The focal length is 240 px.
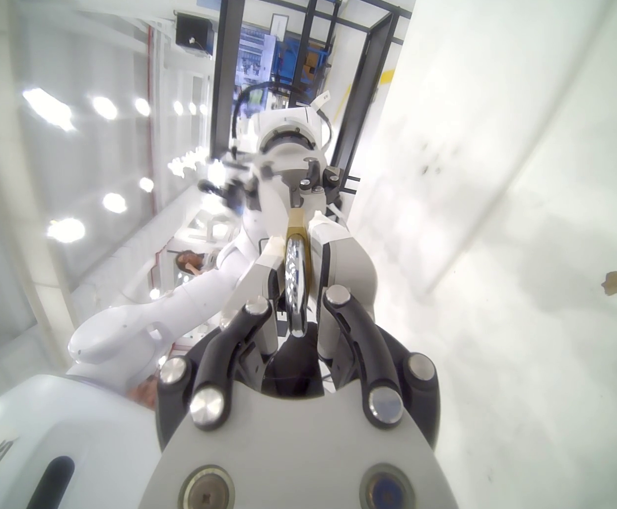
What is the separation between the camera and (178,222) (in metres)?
5.51

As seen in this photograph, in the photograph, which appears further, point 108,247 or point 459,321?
point 108,247

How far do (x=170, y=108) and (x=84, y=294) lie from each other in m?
3.85

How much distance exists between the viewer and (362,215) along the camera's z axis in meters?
0.46

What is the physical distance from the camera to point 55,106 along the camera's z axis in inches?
109.36

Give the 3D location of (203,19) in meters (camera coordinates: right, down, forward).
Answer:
(-1.479, -3.292, 2.968)

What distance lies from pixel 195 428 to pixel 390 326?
12.18 inches

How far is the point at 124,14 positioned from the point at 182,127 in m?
2.22

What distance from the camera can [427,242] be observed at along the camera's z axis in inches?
10.73

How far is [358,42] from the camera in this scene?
2903 millimetres

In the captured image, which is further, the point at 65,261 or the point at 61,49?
the point at 65,261

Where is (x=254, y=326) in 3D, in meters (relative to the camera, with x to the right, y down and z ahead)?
(-0.018, 0.024, 0.080)

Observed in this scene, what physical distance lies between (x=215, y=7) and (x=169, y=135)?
257.4 centimetres

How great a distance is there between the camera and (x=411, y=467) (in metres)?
0.05

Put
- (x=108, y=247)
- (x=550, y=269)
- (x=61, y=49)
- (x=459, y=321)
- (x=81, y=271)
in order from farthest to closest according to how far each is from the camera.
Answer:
(x=108, y=247)
(x=81, y=271)
(x=61, y=49)
(x=459, y=321)
(x=550, y=269)

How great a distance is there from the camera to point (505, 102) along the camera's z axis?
190 millimetres

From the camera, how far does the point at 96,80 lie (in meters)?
3.18

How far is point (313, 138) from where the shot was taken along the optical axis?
10.51 inches

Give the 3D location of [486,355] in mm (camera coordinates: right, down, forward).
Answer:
(143, 82, 188)

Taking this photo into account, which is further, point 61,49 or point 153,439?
point 61,49

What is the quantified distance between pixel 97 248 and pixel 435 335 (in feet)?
17.88

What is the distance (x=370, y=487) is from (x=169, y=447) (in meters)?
0.04

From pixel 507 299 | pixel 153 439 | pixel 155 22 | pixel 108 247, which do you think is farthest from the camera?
pixel 108 247
